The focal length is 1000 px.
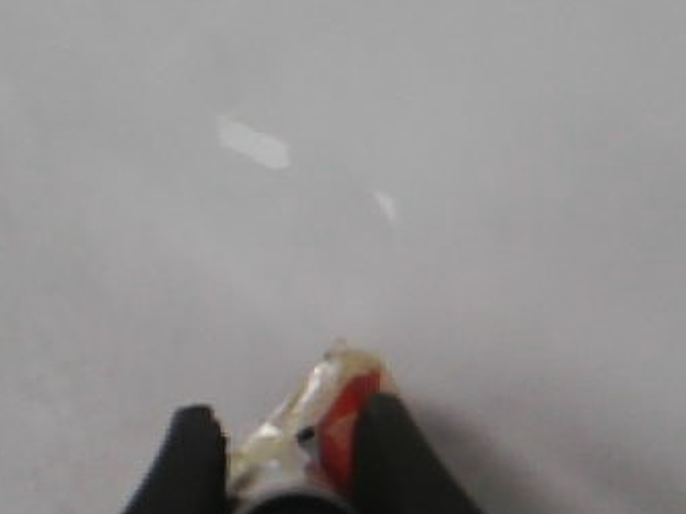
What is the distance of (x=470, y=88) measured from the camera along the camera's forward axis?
0.629 ft

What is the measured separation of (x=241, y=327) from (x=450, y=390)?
0.050 m

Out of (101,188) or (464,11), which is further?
(101,188)

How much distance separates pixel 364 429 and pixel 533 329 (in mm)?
88

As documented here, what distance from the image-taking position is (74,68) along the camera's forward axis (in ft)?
0.810

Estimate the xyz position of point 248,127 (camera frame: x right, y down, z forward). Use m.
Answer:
(-0.021, -0.029, 0.219)

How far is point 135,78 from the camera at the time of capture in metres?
0.236

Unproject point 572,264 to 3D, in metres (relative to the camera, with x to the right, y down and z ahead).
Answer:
(0.041, 0.001, 0.184)

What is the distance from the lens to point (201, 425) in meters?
0.109

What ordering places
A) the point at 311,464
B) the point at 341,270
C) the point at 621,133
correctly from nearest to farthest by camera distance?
the point at 311,464 → the point at 621,133 → the point at 341,270

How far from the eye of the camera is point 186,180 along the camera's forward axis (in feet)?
0.748

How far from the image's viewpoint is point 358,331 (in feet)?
0.677

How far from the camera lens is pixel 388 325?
0.666ft

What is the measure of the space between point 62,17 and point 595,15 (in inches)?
5.37

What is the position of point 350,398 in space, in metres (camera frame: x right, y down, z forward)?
(0.001, 0.021, 0.153)

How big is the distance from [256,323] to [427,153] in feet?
0.178

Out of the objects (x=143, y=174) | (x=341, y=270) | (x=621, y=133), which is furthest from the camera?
(x=143, y=174)

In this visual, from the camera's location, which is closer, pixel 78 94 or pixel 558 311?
pixel 558 311

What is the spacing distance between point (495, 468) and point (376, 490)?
0.343ft

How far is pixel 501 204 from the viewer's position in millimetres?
190

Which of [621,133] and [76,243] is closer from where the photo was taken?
[621,133]

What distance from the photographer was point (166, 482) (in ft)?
0.307

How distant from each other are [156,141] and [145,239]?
0.076 ft
